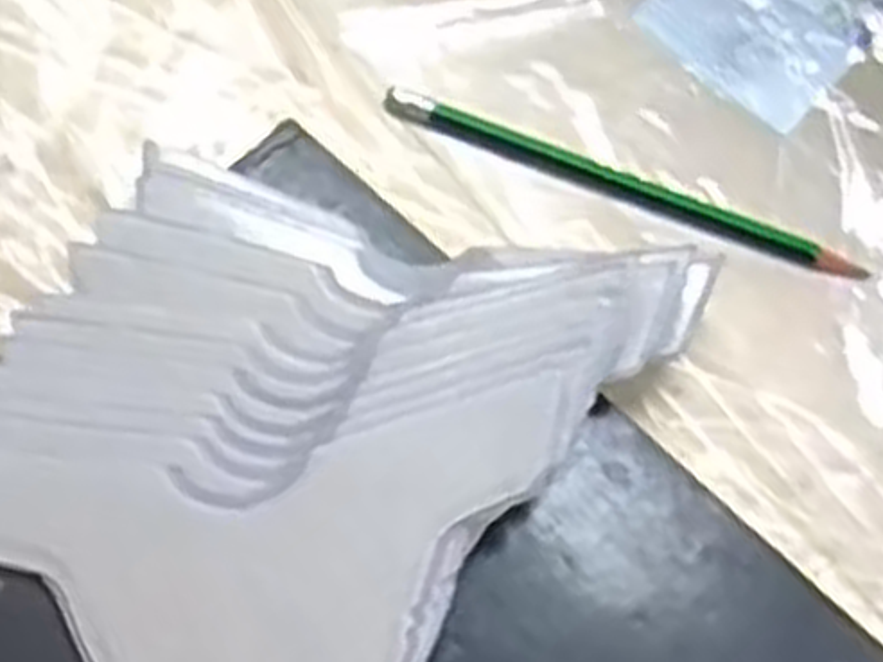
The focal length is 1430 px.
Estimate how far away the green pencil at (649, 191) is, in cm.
49.1
